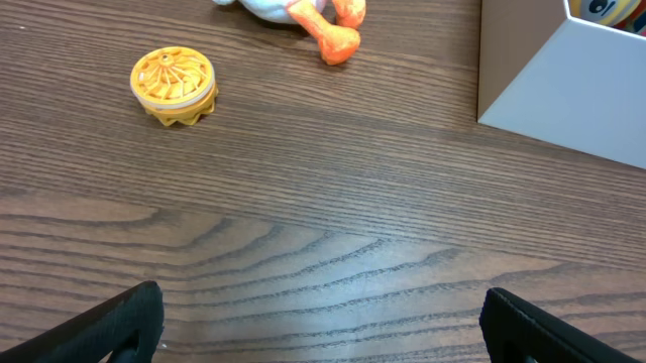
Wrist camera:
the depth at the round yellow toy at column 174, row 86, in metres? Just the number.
0.20
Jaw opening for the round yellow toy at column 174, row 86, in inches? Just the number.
2
